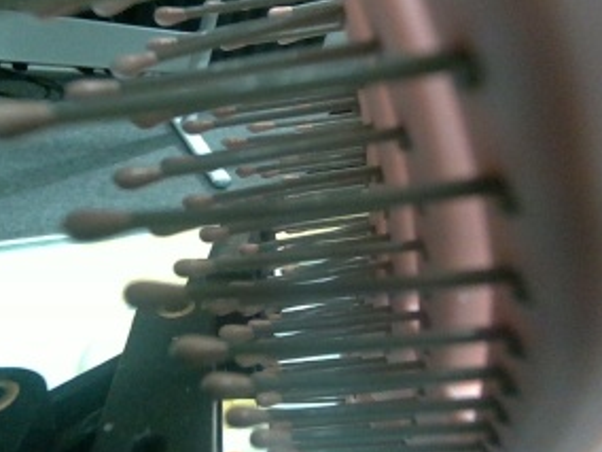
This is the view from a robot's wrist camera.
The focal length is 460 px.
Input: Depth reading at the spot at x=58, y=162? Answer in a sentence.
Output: It's 1.43 m away.
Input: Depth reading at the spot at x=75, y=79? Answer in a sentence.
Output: It's 1.83 m away.
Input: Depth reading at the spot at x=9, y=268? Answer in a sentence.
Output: It's 0.37 m away.
